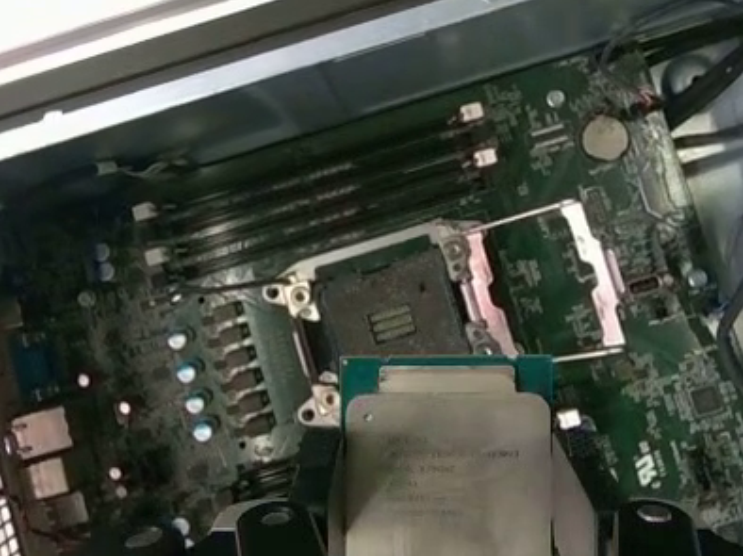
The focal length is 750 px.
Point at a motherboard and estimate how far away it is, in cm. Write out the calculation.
Pixel: (506, 217)
Edges: (16, 446), (714, 284)
Size in the image = √((714 - 16)² + (446 - 284)²) = 717 px
Actual size ≈ 30.2 cm
Depth = focal length · actual size / size in the image = 750 · 30.2 / 717 = 31.6 cm
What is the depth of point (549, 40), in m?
0.304
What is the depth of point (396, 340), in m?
0.328
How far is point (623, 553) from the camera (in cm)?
10.2
